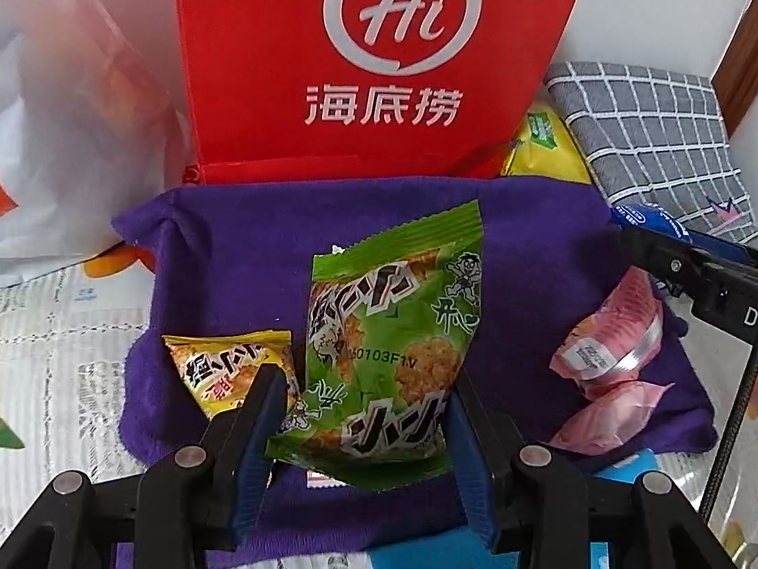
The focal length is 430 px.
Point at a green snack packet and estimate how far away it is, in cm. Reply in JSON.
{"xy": [393, 316], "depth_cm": 10.4}
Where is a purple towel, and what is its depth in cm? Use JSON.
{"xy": [235, 250], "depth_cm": 26.0}
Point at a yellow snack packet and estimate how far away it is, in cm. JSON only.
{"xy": [542, 147], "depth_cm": 31.6}
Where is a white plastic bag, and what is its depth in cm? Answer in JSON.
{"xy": [55, 104], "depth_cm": 15.0}
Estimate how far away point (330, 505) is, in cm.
18.2
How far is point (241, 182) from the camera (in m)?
0.258
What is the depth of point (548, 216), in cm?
30.9
